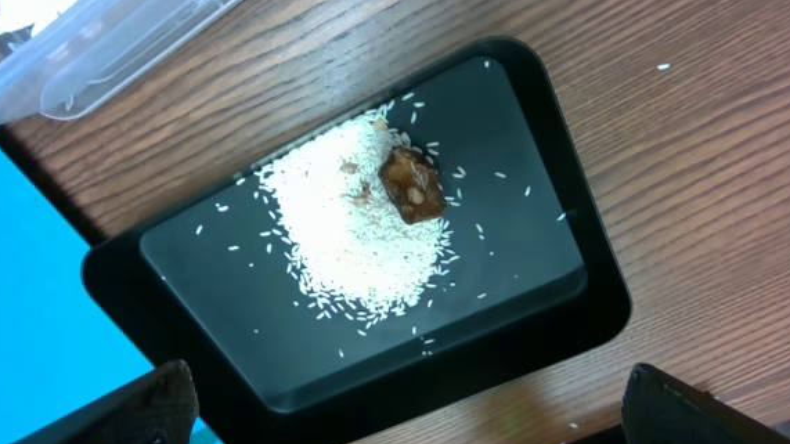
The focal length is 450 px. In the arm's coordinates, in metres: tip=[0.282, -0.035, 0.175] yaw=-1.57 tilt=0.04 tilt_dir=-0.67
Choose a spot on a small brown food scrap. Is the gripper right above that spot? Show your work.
Small brown food scrap: at (408, 176)
Where the gripper would land: (400, 172)
Error right in the image: about 0.004 m
Error up in the image: about -0.002 m
Image right, in the arm's axes = (cos(yaw), sin(yaw)) = (cos(-1.57), sin(-1.57)) = (0.001, -1.000)
Image up, in the arm's axes = (-sin(yaw), cos(yaw)) = (1.000, 0.001)
Move = error right * image right + error up * image up = 0.004 * (0.001, -1.000) + (-0.002) * (1.000, 0.001) = (-0.002, -0.004) m
Goal = tip + move = (0.282, -0.035) + (-0.002, -0.004) = (0.280, -0.039) m
Distance to move = sqrt((-0.002)^2 + (-0.004)^2) = 0.004 m
Lined up (within 0.02 m)? 0.004 < 0.02, so yes
